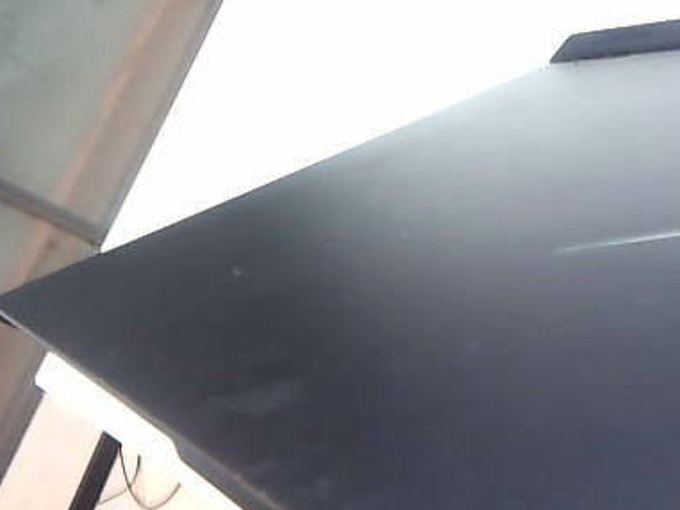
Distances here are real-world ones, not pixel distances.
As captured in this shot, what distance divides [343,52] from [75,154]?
1.918m

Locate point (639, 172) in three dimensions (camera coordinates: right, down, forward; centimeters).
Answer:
(7.3, -2.0, 19.6)

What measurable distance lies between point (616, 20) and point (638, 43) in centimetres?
3.2

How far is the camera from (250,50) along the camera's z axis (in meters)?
0.663

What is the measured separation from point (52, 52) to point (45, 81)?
0.079 meters

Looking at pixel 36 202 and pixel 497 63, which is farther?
pixel 36 202

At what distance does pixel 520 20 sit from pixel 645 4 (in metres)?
0.075

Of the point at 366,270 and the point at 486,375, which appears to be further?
the point at 366,270

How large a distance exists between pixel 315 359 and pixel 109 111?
2.314 meters

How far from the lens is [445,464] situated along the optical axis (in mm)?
111

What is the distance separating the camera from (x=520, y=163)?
8.91 inches

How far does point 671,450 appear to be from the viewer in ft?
0.346

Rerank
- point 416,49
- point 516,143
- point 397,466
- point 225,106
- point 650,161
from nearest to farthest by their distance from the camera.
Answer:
point 397,466 < point 650,161 < point 516,143 < point 416,49 < point 225,106

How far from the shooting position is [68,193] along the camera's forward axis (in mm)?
2319

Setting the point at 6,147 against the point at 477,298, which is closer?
the point at 477,298

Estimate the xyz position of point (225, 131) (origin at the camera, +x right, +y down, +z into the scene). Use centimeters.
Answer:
(-8.9, -9.7, 63.0)

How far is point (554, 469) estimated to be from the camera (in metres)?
0.107

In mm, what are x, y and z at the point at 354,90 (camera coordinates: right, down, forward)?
(9, -104, 509)

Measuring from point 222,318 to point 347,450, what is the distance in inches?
2.30

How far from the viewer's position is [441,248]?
179 mm

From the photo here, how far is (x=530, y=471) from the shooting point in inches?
4.22

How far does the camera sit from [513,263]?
164 mm

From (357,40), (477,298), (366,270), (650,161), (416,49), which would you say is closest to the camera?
(477,298)
